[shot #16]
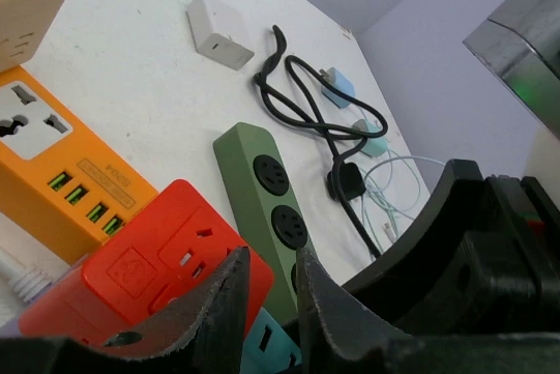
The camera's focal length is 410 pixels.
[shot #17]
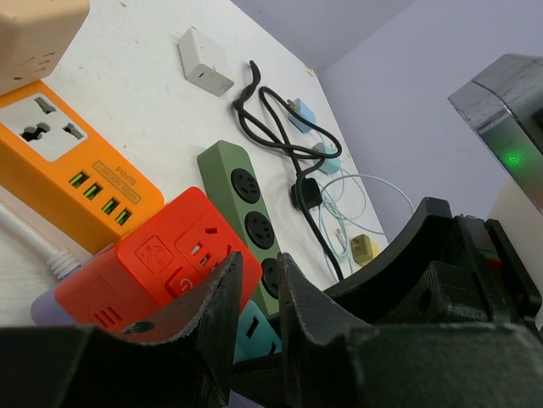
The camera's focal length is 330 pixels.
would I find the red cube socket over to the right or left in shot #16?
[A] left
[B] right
A
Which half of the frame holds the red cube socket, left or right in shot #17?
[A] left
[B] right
A
